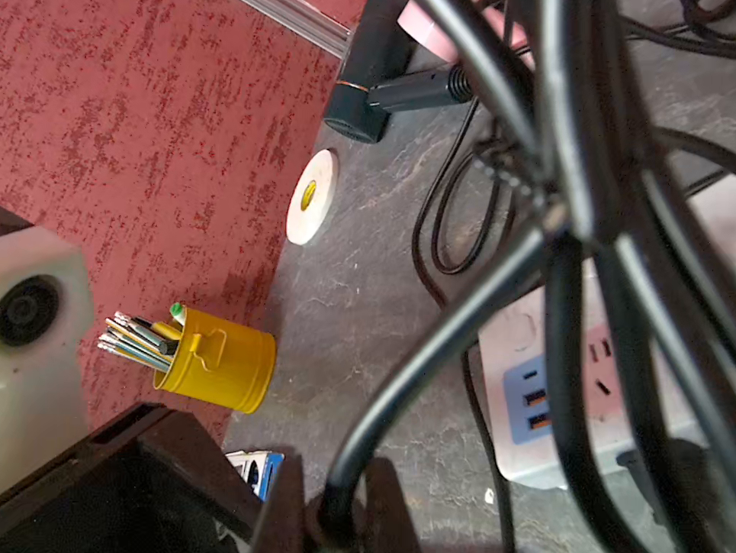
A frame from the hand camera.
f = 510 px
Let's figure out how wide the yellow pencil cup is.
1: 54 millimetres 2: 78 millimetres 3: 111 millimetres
3
